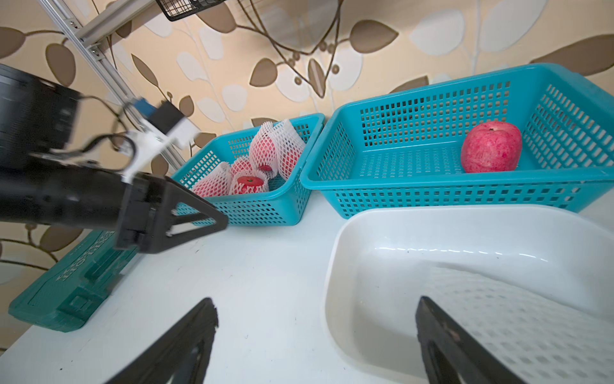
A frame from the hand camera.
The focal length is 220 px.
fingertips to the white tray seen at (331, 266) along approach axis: 11.6cm
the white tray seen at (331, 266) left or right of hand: right
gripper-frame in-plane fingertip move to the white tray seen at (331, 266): right: 2.1cm, down: 9.1cm
